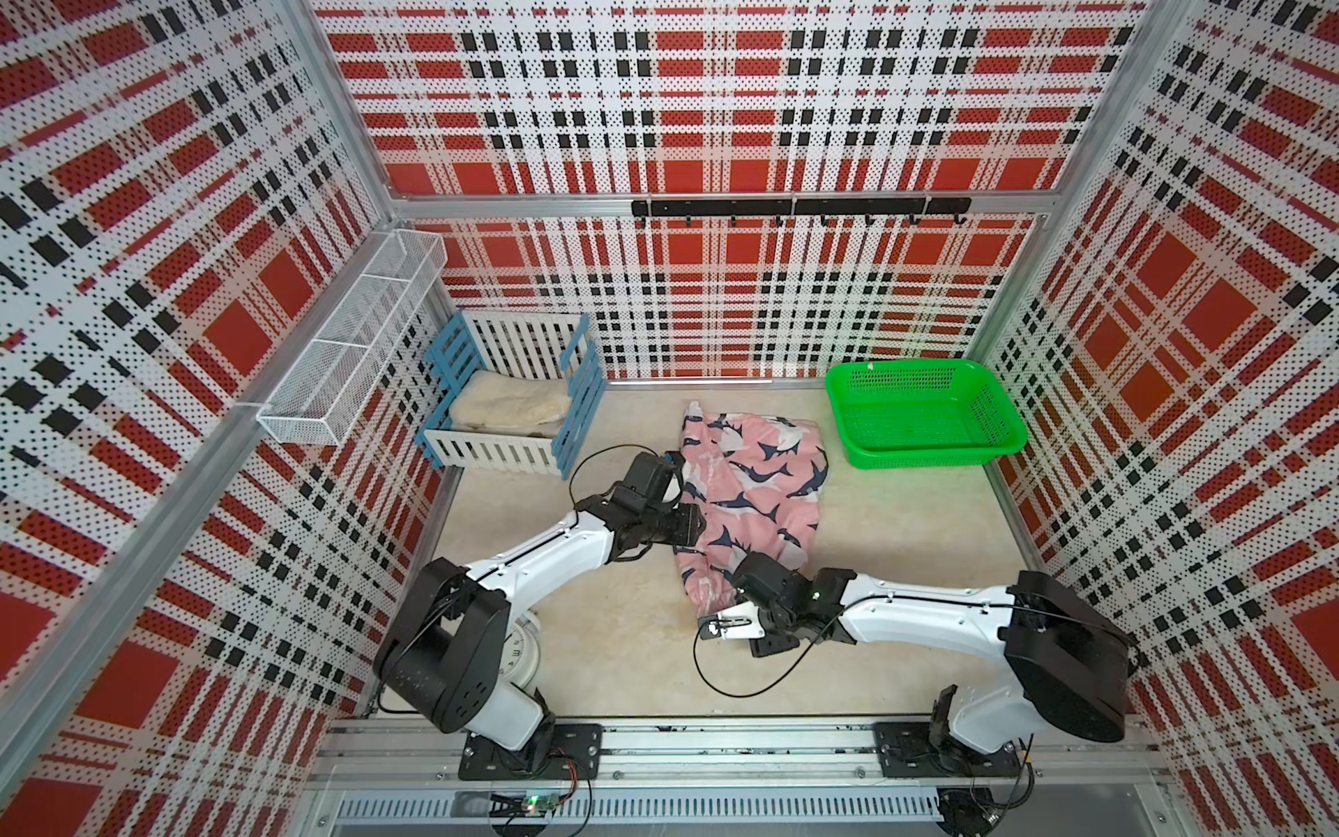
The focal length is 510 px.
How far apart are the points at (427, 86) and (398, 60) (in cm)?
4.5
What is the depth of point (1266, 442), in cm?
60.6
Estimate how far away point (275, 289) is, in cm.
67.6
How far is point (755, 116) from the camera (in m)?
0.82
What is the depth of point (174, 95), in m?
0.56
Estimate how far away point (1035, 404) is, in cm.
101.8
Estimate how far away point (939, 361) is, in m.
1.21
